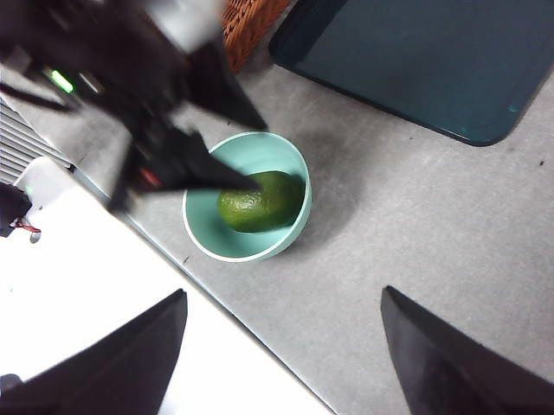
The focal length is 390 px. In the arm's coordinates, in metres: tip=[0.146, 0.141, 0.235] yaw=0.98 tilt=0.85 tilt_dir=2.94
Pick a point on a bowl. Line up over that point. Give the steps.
Bowl: pixel (209, 234)
Going straight down, the gripper lands at: (391, 345)
Offset right in the picture ~ -0.145 m
Offset up in the picture ~ 0.093 m
Picture right, in the arm's axes = (cos(yaw), sin(yaw)) = (cos(0.98), sin(0.98)) = (0.557, 0.830)
Picture up, in the arm's axes = (-sin(yaw), cos(yaw)) = (-0.830, 0.557)
Move = offset right * picture right + offset up * picture up = -0.145 * (0.557, 0.830) + 0.093 * (-0.830, 0.557) = (-0.158, -0.069) m
New position = tip + move = (0.146, 0.141) + (-0.158, -0.069) = (-0.012, 0.072) m
Length of the move = sqrt((-0.158)**2 + (-0.069)**2) = 0.172 m
Lined up before the move (within 0.02 m)? 0.172 >= 0.02, so no
